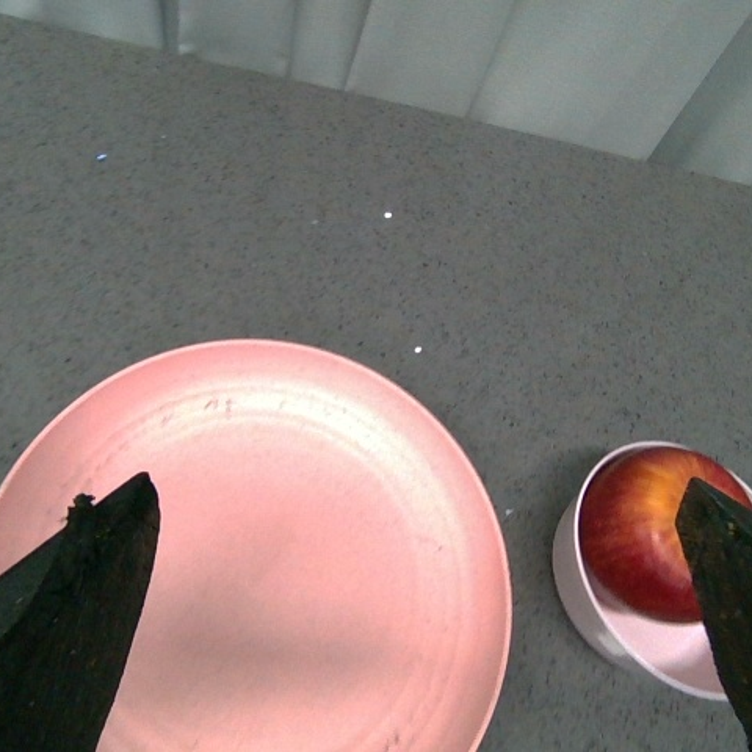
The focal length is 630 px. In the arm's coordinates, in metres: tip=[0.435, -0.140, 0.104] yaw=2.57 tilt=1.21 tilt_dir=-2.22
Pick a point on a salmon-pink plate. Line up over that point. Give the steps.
Salmon-pink plate: at (328, 611)
Going straight down, the gripper lands at: (276, 728)
Error right in the picture ~ 0.018 m
Error up in the picture ~ 0.046 m
Picture right, in the arm's axes = (cos(yaw), sin(yaw)) = (cos(2.57), sin(2.57)) = (-0.841, 0.541)
Picture up, in the arm's axes = (-sin(yaw), cos(yaw)) = (-0.541, -0.841)
Move = error right * picture right + error up * picture up = 0.018 * (-0.841, 0.541) + 0.046 * (-0.541, -0.841) = (-0.040, -0.029) m
New position = tip + move = (0.435, -0.140) + (-0.040, -0.029) = (0.395, -0.169) m
Distance to move = sqrt((-0.040)**2 + (-0.029)**2) = 0.049 m
Lined up before moving (within 0.02 m)? 0.049 >= 0.02, so no
